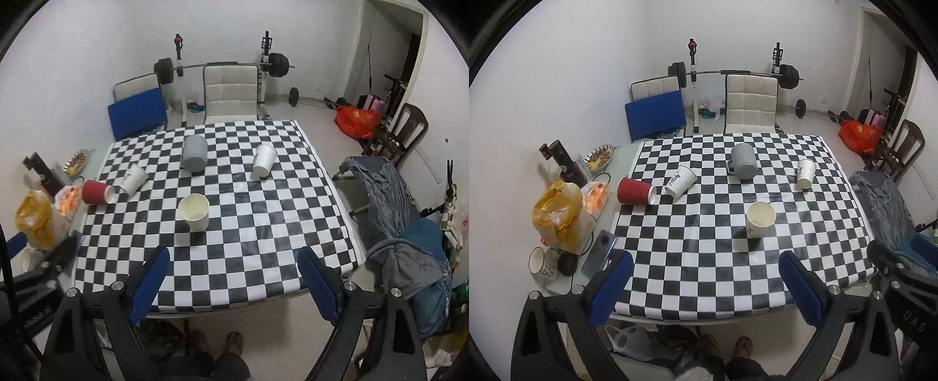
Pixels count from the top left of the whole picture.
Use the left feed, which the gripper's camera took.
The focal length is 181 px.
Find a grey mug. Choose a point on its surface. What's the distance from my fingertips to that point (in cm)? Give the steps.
Where the fingertips would meet: at (235, 248), depth ≈ 12.9 cm
Grey mug: at (194, 154), depth ≈ 53.6 cm
Ahead = object depth − fingertip depth = 53.6 − 12.9 = 40.7 cm
Right of the fingertips ≈ -12.2 cm
Down from the fingertips ≈ -17.4 cm
Total distance = √(ahead² + right² + down²) = √(40.7² + (-12.2)² + (-17.4)²) = 45.9 cm
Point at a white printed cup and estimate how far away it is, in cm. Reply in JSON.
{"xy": [134, 178], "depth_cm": 51.5}
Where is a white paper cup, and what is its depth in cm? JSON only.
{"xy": [195, 211], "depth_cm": 42.5}
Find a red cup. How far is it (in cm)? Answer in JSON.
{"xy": [96, 192], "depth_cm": 46.8}
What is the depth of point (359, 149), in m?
1.872
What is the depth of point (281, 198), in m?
0.543
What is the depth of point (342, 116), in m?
1.954
